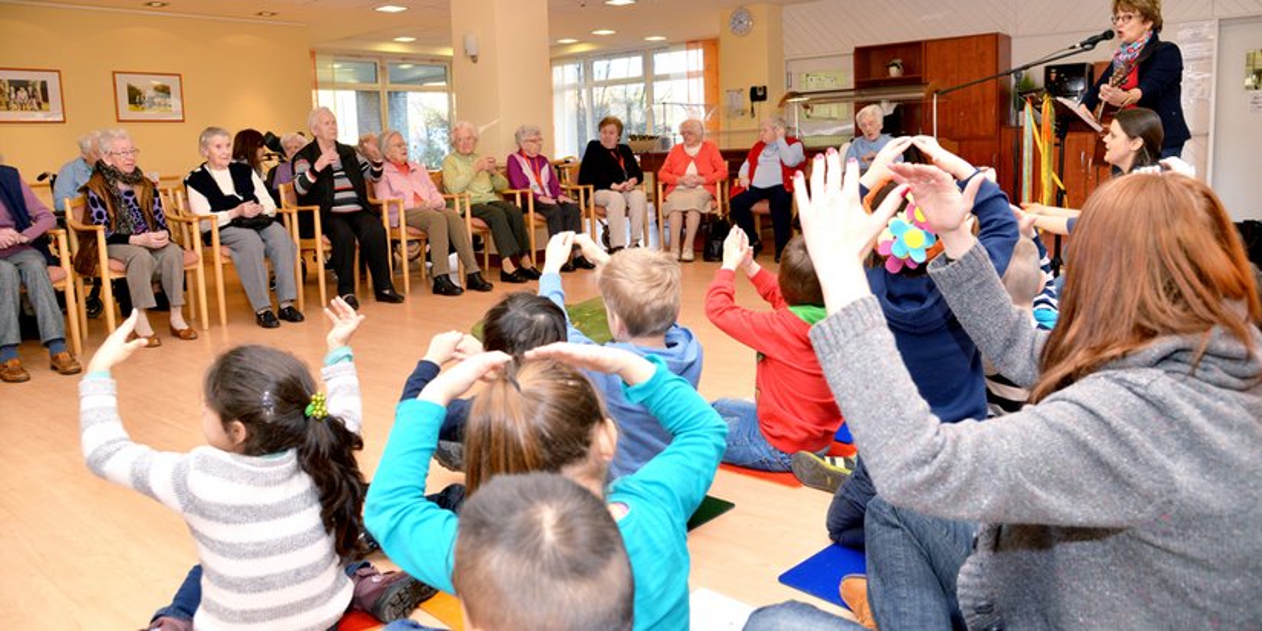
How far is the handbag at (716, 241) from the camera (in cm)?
827.3
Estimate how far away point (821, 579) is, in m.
2.309
